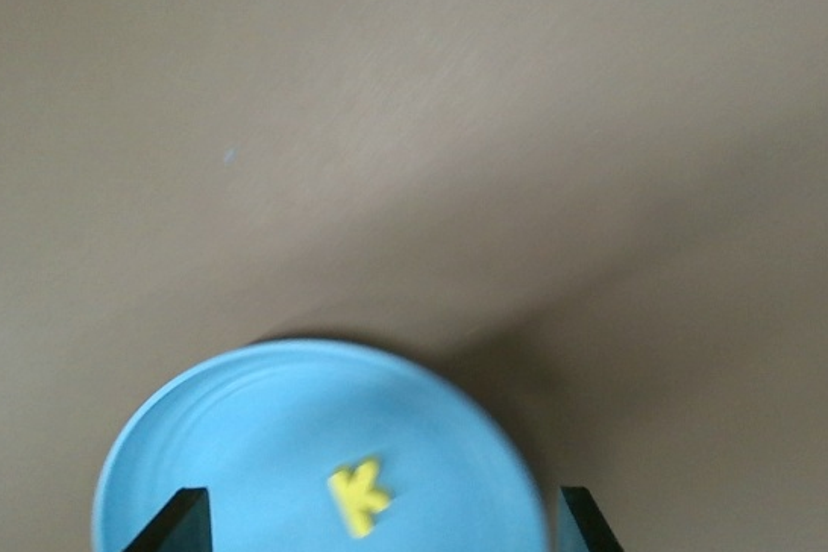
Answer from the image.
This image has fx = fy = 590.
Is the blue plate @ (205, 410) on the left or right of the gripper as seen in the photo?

left

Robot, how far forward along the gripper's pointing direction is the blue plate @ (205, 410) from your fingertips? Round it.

0.09 metres

